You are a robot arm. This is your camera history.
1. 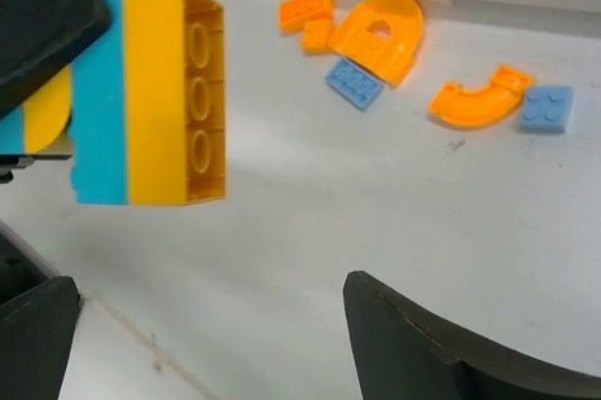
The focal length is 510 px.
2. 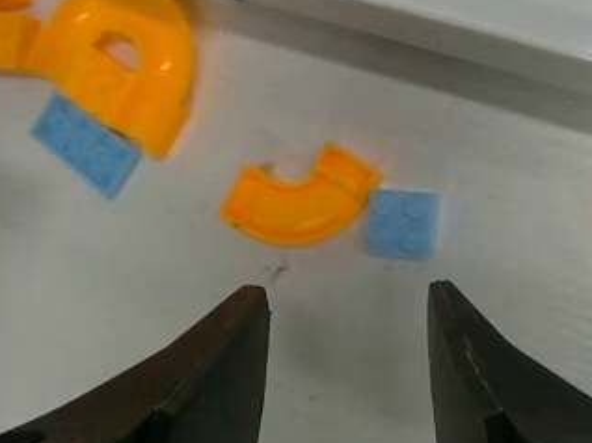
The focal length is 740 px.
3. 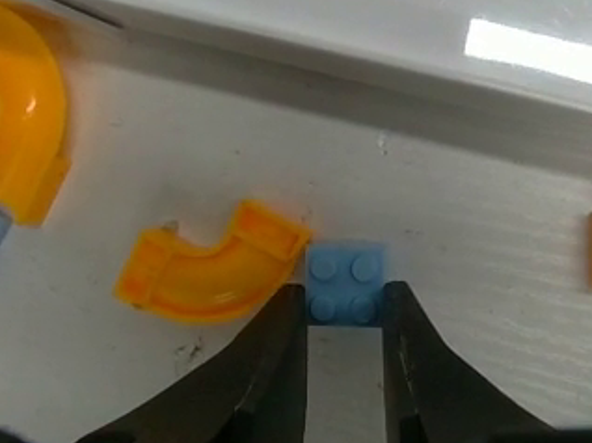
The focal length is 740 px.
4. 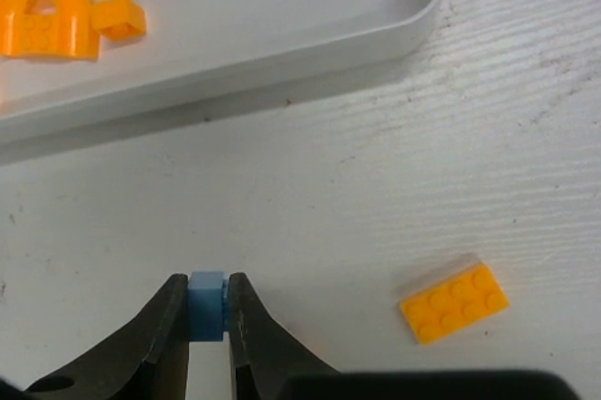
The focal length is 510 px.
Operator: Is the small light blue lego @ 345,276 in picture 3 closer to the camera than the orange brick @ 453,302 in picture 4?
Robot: Yes
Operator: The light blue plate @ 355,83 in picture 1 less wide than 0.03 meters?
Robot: Yes
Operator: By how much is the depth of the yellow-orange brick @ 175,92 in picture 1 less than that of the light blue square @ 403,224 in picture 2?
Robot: 0.037 meters
